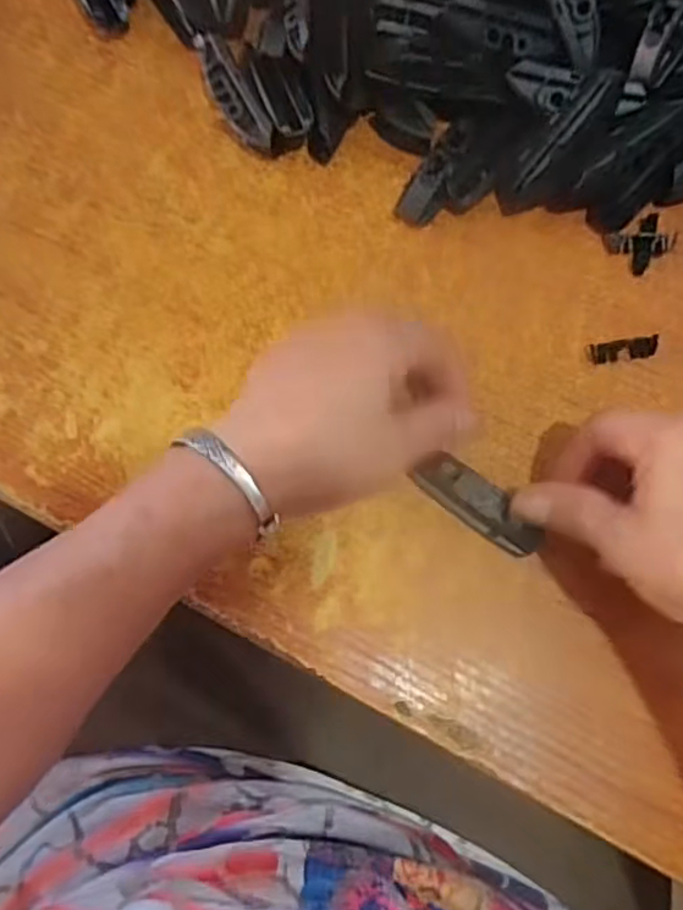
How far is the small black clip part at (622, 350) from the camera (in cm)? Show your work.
Opposite edges: (586, 355), (659, 346)
Real span ~ 3.8 cm
Span in pixels = sqrt((659 - 586)**2 + (355 - 346)**2) = 74 px
Focal length ~ 740 px
Distance from the camera = focal length * real span / span in pixels = 740 * 3.8 / 74 = 38.0 cm
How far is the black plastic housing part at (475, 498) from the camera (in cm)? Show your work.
Opposite edges: (421, 462), (540, 548)
Real span ~ 7.1 cm
Span in pixels = sqrt((540 - 421)**2 + (548 - 462)**2) = 147 px
Distance from the camera = focal length * real span / span in pixels = 740 * 7.1 / 147 = 35.7 cm
